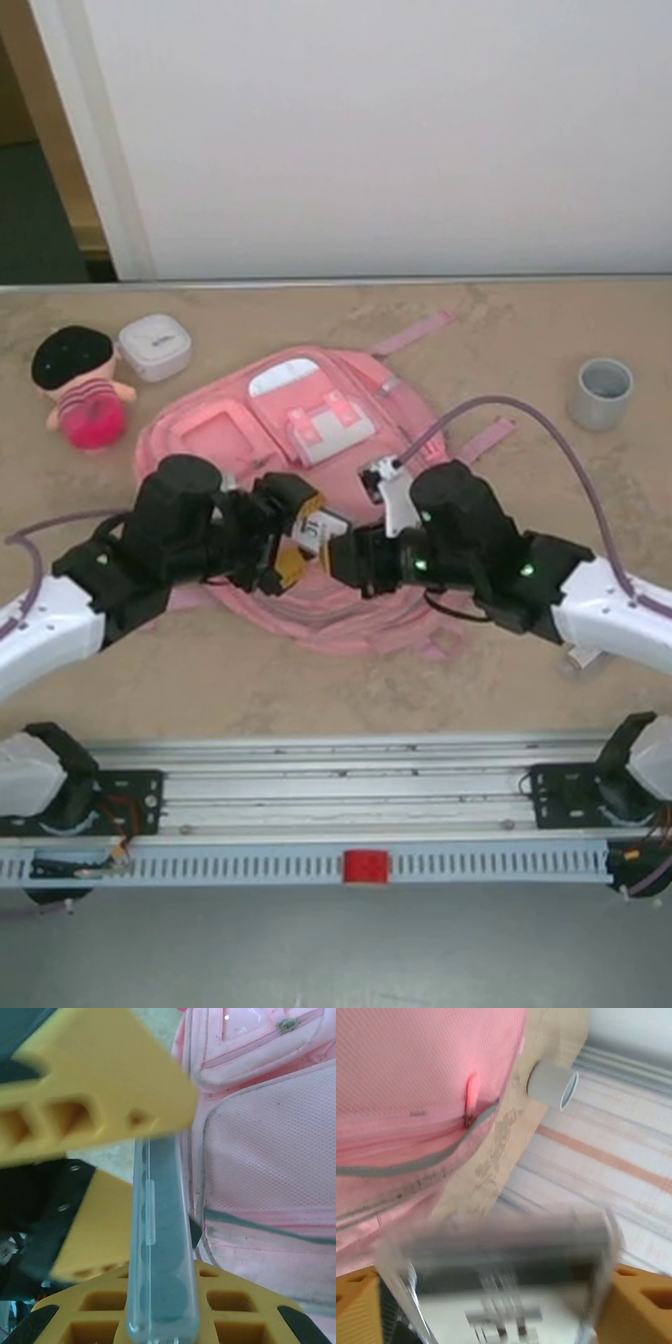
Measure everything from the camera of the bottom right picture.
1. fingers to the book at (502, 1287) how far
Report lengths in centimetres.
2.4 cm.
